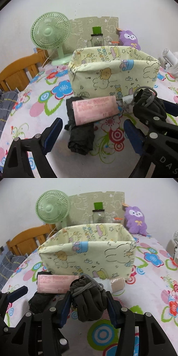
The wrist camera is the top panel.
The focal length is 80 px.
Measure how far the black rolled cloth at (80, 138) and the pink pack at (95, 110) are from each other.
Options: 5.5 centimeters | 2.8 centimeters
5.5 centimeters
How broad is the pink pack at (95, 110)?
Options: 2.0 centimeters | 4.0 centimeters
4.0 centimeters
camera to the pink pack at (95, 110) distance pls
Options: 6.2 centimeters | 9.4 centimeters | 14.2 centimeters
14.2 centimeters
